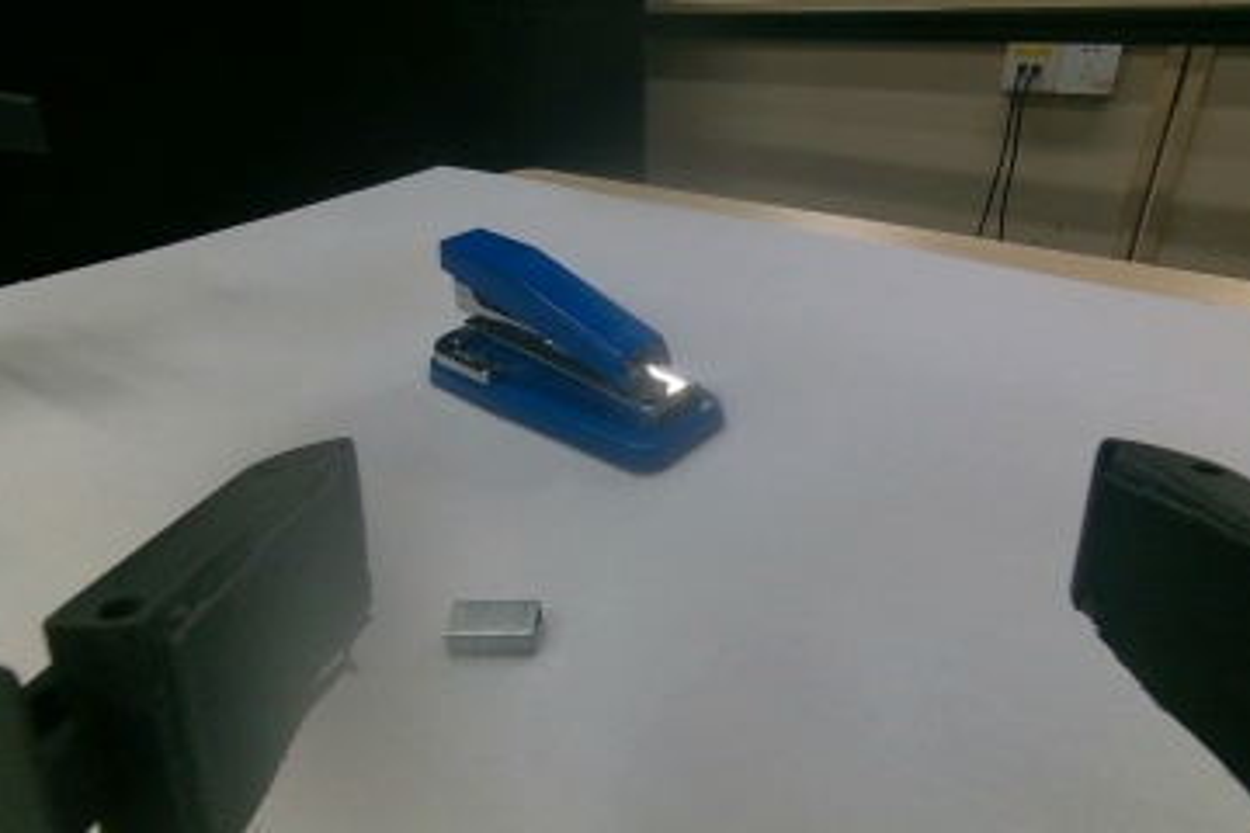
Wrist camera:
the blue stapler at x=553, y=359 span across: 5.7 cm
